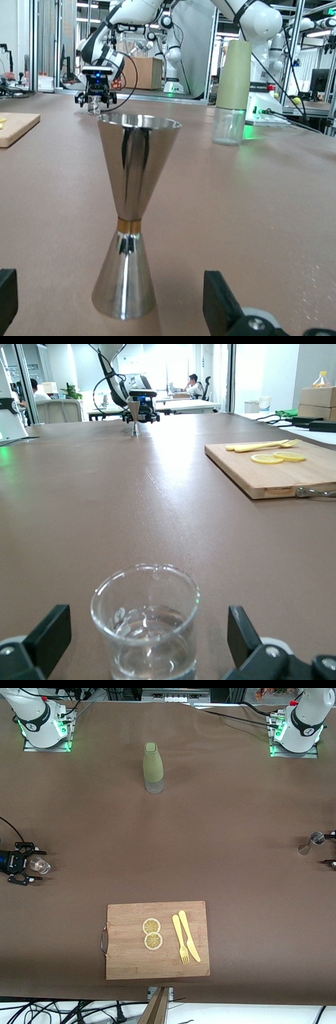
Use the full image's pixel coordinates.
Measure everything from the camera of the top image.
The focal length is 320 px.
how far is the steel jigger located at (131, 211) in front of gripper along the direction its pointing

Approx. 0.9 inches

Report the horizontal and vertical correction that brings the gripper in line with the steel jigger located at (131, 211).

Right by 0.4 inches, up by 1.1 inches

